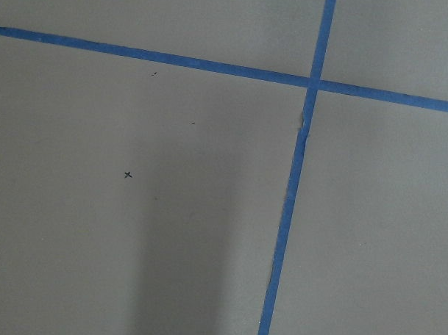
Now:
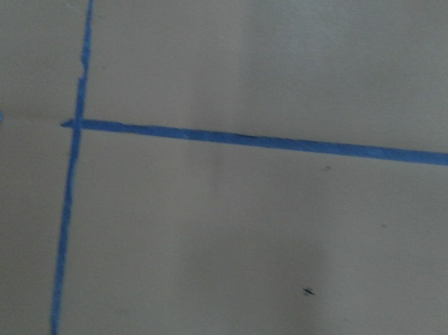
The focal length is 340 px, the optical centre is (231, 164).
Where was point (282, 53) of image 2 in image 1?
out of view
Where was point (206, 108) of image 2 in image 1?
[60, 15]
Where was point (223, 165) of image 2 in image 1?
[70, 67]
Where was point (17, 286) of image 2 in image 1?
out of view
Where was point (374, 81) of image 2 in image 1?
[202, 3]
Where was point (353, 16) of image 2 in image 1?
out of view
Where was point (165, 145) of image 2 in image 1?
[21, 46]
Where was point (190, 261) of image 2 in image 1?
[36, 149]
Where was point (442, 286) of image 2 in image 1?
[239, 179]
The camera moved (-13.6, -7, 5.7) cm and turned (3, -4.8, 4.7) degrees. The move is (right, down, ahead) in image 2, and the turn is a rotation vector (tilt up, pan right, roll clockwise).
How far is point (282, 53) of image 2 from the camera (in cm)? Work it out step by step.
In image 1: out of view, so can't triangulate
Depth by eye ≈ 30.9 cm
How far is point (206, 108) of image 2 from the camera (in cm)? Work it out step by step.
In image 1: (60, 15)
Lens distortion: small
Corrected for the turn = (60, 15) rotated by (-3, 4.8, -4.7) degrees = (87, 53)
Disparity in x = 87 - 206 = -119 px
Pixels from centre = 87 - 231 = -144 px
Depth = (focal length × move right - pixels from centre × move ahead) / disparity = (340 × (-13.6) - (-144) × 5.7) / (-119) = (-4624 - (-820.8)) / (-119) = -3803.2 / (-119) = 32.0 cm
